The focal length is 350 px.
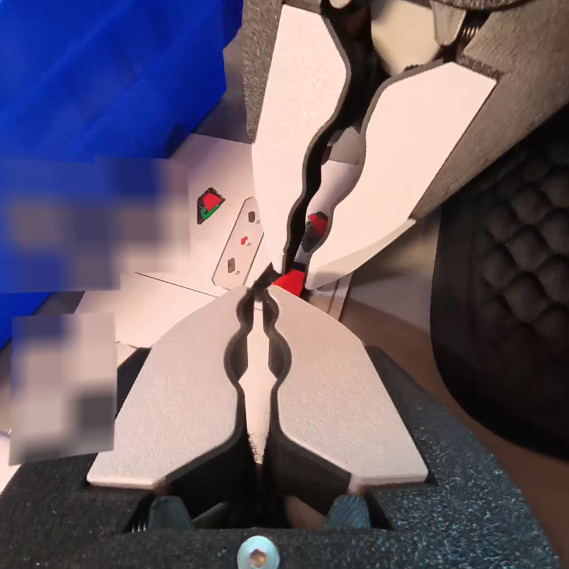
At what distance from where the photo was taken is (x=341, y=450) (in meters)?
0.07

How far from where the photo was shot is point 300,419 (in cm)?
7.3

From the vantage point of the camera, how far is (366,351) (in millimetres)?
94

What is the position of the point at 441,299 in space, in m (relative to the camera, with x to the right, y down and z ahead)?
(0.068, 0.008, 0.160)

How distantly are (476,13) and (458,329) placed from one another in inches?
4.03

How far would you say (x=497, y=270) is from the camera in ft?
0.50

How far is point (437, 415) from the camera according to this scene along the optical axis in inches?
2.98

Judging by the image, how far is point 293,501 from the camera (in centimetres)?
13.6

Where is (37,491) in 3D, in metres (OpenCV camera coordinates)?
(-0.044, 0.037, 0.056)

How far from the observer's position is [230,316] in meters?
0.11

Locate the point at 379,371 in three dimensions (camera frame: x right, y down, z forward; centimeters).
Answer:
(2.3, 2.2, 8.7)

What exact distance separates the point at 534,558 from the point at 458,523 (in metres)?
0.01

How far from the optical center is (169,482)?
5.9cm

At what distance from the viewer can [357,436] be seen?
0.229ft
